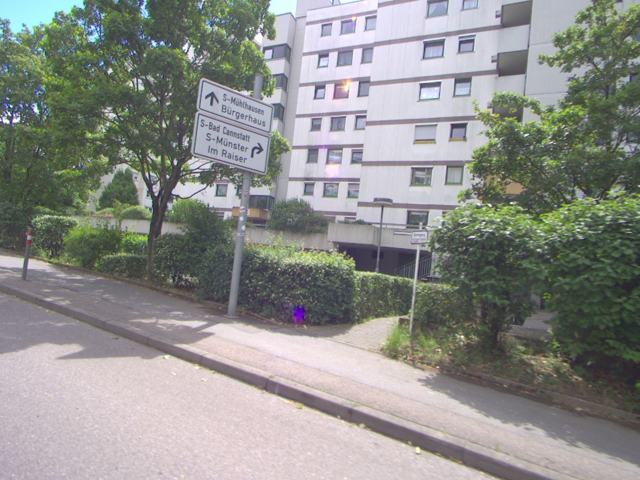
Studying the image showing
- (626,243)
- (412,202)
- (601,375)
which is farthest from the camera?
(412,202)

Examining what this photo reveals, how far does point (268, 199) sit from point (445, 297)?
30568mm

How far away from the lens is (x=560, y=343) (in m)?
6.07

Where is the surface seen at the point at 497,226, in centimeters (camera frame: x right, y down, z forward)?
(234, -17, 536)

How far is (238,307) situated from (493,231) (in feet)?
15.6

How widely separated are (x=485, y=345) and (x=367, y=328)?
2.41 meters

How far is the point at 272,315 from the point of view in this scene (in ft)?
24.5

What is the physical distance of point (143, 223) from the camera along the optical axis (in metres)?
31.1

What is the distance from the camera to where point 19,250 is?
13.6 metres

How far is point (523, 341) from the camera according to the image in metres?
6.30

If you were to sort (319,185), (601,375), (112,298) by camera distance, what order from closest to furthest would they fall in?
1. (601,375)
2. (112,298)
3. (319,185)

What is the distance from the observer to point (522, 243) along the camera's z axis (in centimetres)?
527

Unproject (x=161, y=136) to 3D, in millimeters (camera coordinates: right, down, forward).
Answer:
(-3598, -2253, 8832)

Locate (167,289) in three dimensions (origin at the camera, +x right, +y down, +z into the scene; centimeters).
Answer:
(-365, 113, 926)

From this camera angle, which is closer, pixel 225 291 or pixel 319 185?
pixel 225 291

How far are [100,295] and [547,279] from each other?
773cm

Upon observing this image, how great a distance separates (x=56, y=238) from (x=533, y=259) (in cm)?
1447

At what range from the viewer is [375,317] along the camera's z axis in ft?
28.7

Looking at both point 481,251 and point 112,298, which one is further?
point 112,298

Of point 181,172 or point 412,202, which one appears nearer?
point 181,172

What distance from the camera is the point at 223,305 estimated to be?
7.96 m

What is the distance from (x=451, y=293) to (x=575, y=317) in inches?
73.0

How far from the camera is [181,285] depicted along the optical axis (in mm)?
9691
